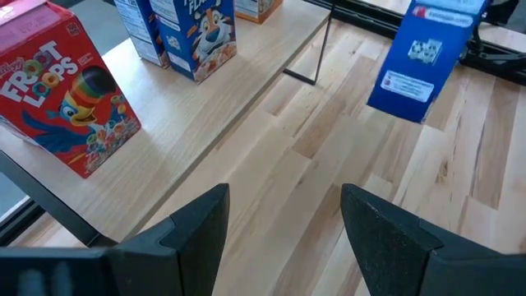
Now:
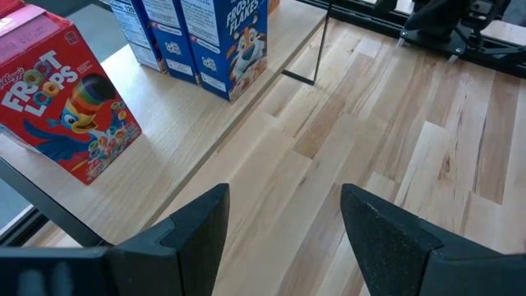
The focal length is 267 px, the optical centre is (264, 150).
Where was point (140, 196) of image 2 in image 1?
[138, 190]
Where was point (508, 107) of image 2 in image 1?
[507, 113]
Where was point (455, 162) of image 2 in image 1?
[453, 166]
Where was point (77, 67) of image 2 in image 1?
[78, 58]
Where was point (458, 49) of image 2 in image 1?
[460, 54]
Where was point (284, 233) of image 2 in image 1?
[281, 233]
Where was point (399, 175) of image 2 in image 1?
[397, 177]
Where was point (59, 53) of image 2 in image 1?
[60, 43]
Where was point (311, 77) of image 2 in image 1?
[313, 77]
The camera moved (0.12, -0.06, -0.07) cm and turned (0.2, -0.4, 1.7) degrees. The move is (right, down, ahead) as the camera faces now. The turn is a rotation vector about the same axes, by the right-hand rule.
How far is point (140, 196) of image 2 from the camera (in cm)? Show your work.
In image 1: (138, 190)
Lens distortion: small
Corrected for the turn = (138, 190) rotated by (-0.2, 0.4, -1.7) degrees = (141, 195)
Disparity in x = 141 - 140 = 1 px, too small to triangulate
Estimated depth ≈ 23.7 cm
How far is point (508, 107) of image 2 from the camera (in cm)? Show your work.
In image 1: (507, 113)
Lens distortion: small
Corrected for the turn = (507, 113) rotated by (-0.2, 0.4, -1.7) degrees = (509, 106)
Disparity in x = 509 - 508 = 1 px, too small to triangulate
Estimated depth ≈ 48.0 cm
